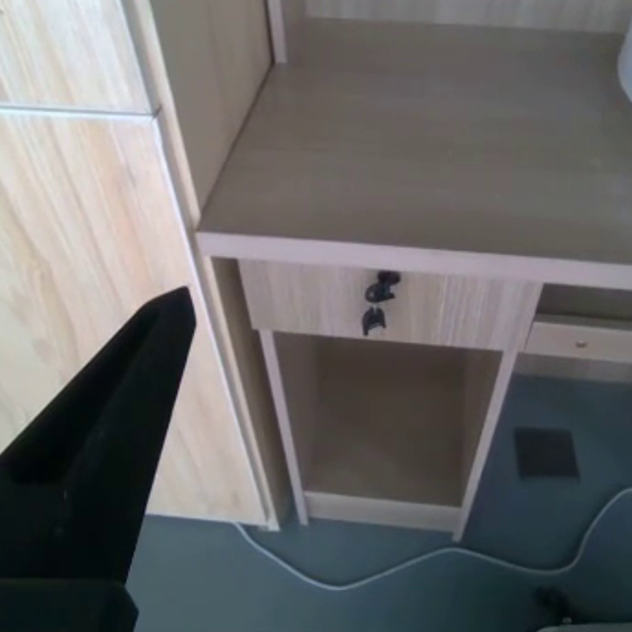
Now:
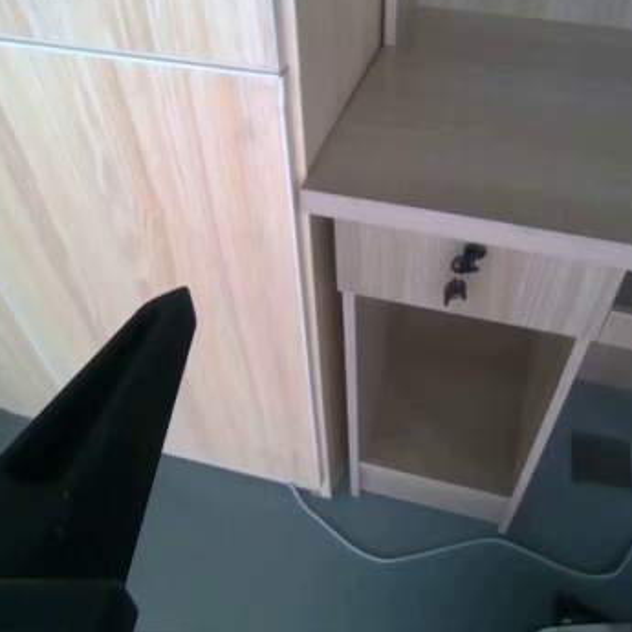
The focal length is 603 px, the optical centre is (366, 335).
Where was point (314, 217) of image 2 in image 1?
[215, 259]
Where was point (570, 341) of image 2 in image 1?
[498, 355]
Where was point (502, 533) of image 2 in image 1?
[457, 542]
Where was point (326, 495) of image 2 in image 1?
[275, 528]
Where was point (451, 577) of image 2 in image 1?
[411, 596]
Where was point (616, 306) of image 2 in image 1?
[538, 318]
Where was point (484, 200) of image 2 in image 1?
[392, 224]
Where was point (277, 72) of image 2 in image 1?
[149, 113]
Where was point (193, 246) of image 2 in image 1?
[89, 300]
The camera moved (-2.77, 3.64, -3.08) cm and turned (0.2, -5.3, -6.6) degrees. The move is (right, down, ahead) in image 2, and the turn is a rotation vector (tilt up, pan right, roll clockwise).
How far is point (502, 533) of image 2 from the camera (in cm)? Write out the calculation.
In image 1: (457, 542)
Lens distortion: small
Without the rotation = (457, 542) rotated by (-0.2, 5.3, 6.6) degrees = (490, 560)
Shift in y = 560 - 533 = 27 px
Pixels from centre = 560 - 335 = 225 px
Depth = (focal length × move down - pixels from centre × move ahead) / shift = (603 × 3.64 - 225 × (-3.08)) / 27 = (2194.92 - (-693)) / 27 = 2887.92 / 27 = 107.0 cm
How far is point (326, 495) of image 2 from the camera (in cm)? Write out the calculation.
In image 1: (275, 528)
Lens distortion: small
Without the rotation = (275, 528) rotated by (-0.2, 5.3, 6.6) degrees = (310, 520)
Shift in y = 520 - 495 = 25 px
Pixels from centre = 520 - 335 = 185 px
Depth = (focal length × move down - pixels from centre × move ahead) / shift = (603 × 3.64 - 185 × (-3.08)) / 25 = (2194.92 - (-569.8)) / 25 = 2764.72 / 25 = 110.6 cm
